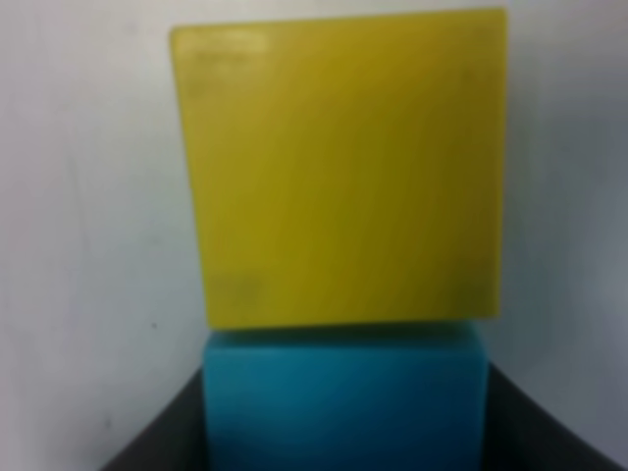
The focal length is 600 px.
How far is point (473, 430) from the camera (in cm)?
9.2
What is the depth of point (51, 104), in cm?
11.0
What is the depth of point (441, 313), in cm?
8.6
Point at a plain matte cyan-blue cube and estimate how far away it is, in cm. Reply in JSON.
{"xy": [343, 402], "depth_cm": 9.1}
